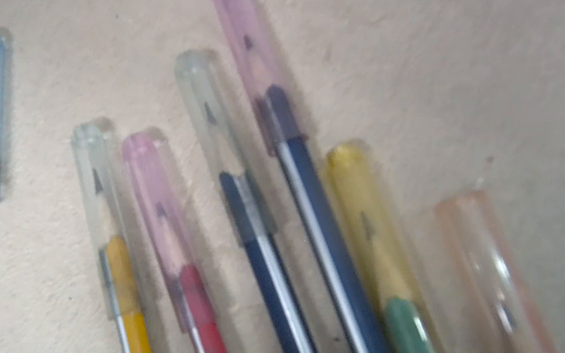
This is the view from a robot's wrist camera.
<question>What depth would a depth sensor at the camera report for the point at column 517, row 48? (Unit: cm)</question>
<answer>12.1 centimetres</answer>
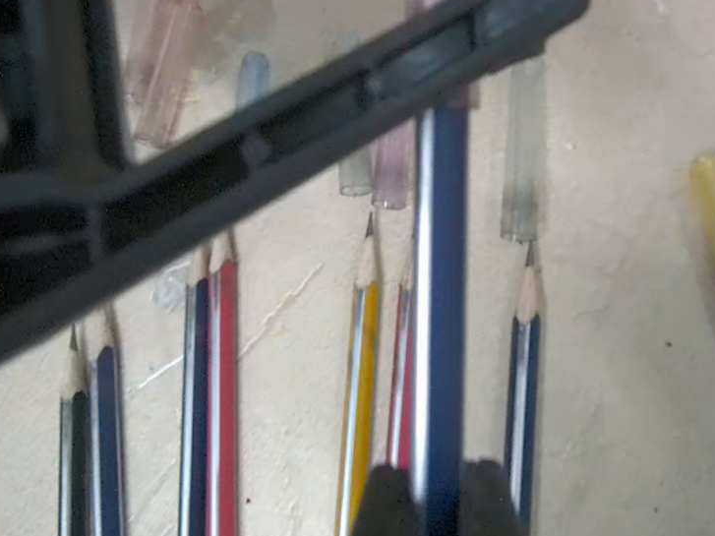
<question>What depth would a depth sensor at the camera report for the point at column 508, row 149? (Unit: cm)</question>
<answer>18.2 centimetres</answer>
